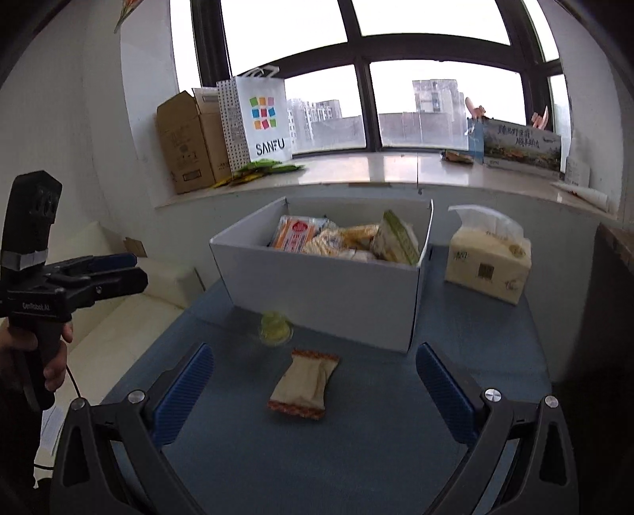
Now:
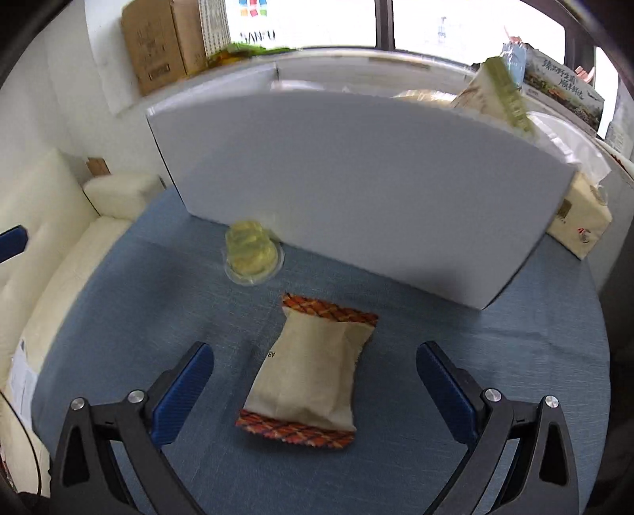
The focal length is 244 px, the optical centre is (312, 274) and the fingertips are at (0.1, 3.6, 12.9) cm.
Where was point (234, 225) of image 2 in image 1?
[265, 314]
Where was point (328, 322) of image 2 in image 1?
[313, 360]
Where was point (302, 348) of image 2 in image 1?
[299, 372]
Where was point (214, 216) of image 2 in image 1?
[251, 308]
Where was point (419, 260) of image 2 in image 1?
[361, 328]
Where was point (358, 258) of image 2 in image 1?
[333, 330]
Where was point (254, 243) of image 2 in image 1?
[277, 324]
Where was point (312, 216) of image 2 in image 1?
[306, 309]
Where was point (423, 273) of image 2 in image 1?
[366, 335]
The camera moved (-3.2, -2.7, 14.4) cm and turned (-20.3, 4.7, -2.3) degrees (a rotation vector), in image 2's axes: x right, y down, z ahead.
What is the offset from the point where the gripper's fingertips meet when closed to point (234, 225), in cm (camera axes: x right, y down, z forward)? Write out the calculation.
Same point in image 1: (265, 314)
Lens distortion: small
Without the rotation = (265, 314) rotated by (20.3, -4.7, 2.3) degrees = (243, 224)
Disparity in x = 243 - 234 = 9 px, too small to triangulate
Depth by eye ≈ 16.5 cm
Right of the camera ≈ -5.5 cm
Down from the camera ≈ -3.5 cm
From the fingertips = (right, down, depth) - fingertips = (-5.5, -3.5, 16.5) - (0.1, 3.6, 12.9) = (-5.6, -7.1, 3.6) cm
Would the fingertips close on that exact spot? no
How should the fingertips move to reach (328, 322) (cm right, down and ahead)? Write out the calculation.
Same point in image 1: (313, 360)
Lens distortion: too large to triangulate
Depth by eye ≈ 13.5 cm
Right of the camera = (x - centre x) * depth / focal length = (328 - 312) * 13.5 / 244 = 0.9 cm
Down from the camera = (y - centre y) * depth / focal length = (322 - 274) * 13.5 / 244 = 2.7 cm
From the fingertips = (right, down, depth) - fingertips = (0.9, 2.7, 13.5) - (0.1, 3.6, 12.9) = (0.8, -0.9, 0.6) cm
Would the fingertips close on that exact spot? maybe
